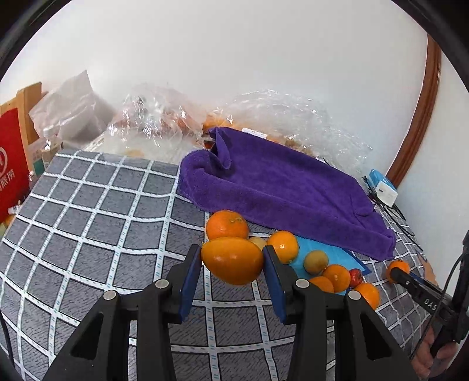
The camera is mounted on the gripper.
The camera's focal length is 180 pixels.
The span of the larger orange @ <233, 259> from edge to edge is 36 millimeters.
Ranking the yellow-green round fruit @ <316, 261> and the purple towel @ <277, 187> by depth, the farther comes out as the purple towel.
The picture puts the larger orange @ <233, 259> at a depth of 99 millimeters.
